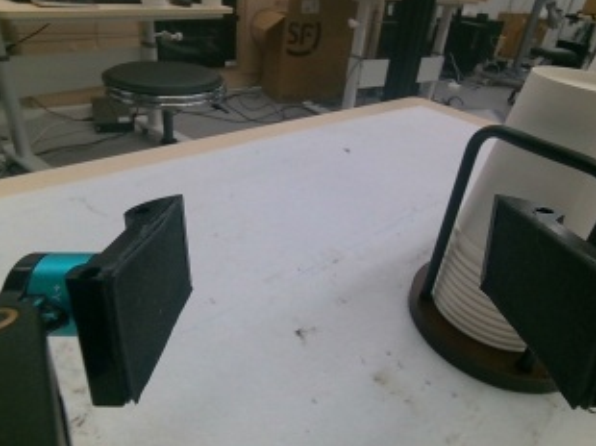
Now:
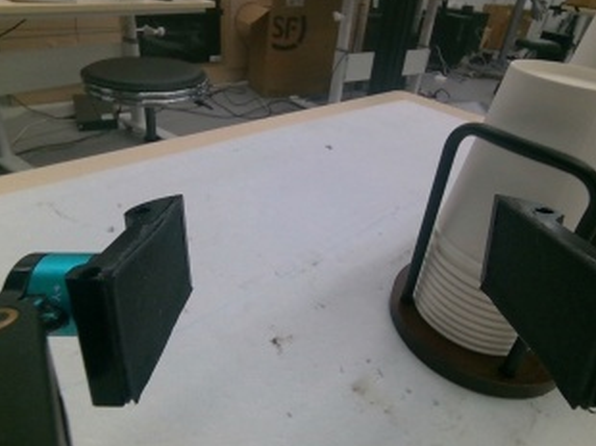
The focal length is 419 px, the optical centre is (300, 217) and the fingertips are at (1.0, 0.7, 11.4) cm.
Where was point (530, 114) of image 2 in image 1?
[551, 117]
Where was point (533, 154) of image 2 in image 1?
[554, 156]
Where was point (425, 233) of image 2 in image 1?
[446, 232]
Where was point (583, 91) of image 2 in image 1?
out of view
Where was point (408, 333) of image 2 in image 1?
[427, 328]
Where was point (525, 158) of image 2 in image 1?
[546, 159]
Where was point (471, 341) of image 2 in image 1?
[490, 336]
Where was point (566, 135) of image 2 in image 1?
[585, 138]
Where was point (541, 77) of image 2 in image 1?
[561, 83]
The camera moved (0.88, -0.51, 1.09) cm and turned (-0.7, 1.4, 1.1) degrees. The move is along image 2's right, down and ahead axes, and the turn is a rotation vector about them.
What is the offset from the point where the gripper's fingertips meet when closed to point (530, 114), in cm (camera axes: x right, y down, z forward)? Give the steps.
In image 1: (551, 117)
Lens distortion: small
With the camera's turn undone = (551, 117) rotated by (0.7, -1.4, -1.1) degrees = (536, 108)
Parallax in x = 536 − 530 = 6 px, too small to triangulate
Estimated depth ≈ 17.4 cm
Right of the camera ≈ 9.7 cm
Down from the camera ≈ -4.3 cm
Offset = (right, down, depth) − fingertips = (9.7, -4.3, 17.4) − (1.0, 0.7, 11.4) = (8.7, -5.0, 6.0) cm
Between the fingers? no
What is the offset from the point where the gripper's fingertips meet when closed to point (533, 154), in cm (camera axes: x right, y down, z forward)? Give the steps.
In image 1: (554, 156)
Lens distortion: small
With the camera's turn undone = (554, 156) rotated by (0.7, -1.4, -1.1) degrees = (539, 147)
Parallax in y = 147 − 154 = -7 px, too small to triangulate
Estimated depth ≈ 16.2 cm
Right of the camera = (x − centre x) × depth / focal length = (533 − 300) × 16.2 / 419 = 9.0 cm
Down from the camera = (y − centre y) × depth / focal length = (154 − 217) × 16.2 / 419 = -2.4 cm
Offset = (right, down, depth) − fingertips = (9.0, -2.4, 16.2) − (1.0, 0.7, 11.4) = (8.0, -3.1, 4.8) cm
Between the fingers? no
